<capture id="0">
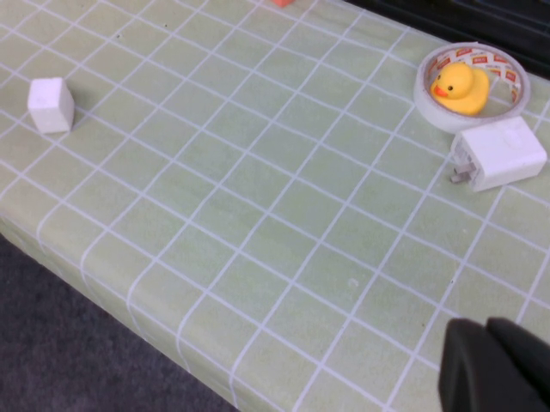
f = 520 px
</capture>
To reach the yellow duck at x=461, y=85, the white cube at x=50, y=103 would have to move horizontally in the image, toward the right.
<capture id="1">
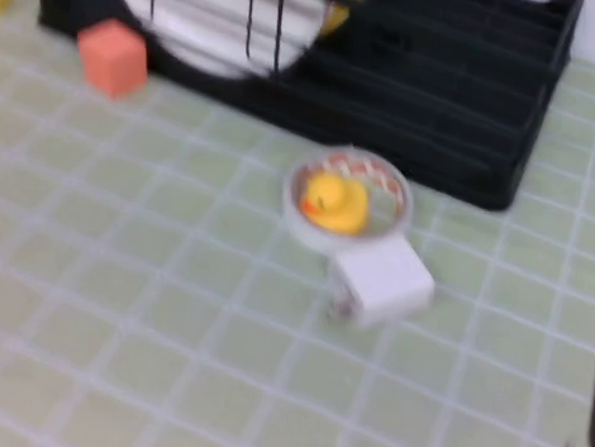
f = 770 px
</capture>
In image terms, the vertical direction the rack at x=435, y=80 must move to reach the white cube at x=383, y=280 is down.
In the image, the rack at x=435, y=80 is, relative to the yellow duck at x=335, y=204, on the right.
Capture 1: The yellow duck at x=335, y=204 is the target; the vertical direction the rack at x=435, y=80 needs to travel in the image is down.
